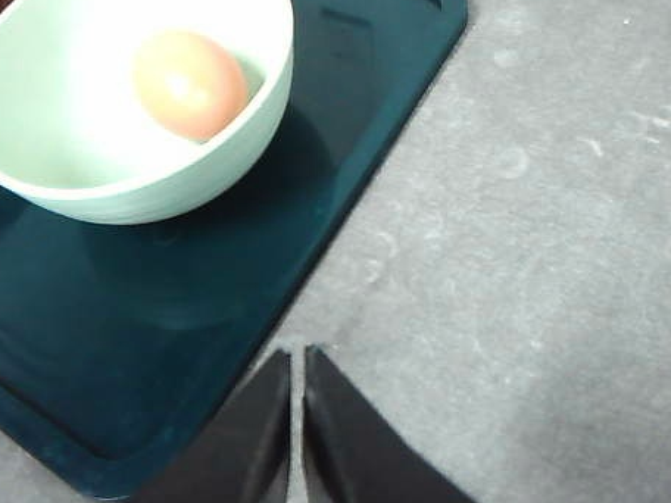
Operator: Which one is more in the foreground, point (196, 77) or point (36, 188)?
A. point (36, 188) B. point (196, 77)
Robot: A
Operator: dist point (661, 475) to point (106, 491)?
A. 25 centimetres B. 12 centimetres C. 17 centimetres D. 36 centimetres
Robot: C
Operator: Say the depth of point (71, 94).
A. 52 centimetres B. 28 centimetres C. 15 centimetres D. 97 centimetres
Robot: B
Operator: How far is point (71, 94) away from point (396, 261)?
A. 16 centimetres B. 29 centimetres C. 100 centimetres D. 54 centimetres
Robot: A
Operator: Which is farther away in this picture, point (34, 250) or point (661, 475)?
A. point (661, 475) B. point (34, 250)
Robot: B
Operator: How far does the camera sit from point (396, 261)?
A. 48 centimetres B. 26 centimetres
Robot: B
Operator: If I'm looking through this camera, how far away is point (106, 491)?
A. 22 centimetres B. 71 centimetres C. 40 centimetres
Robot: A
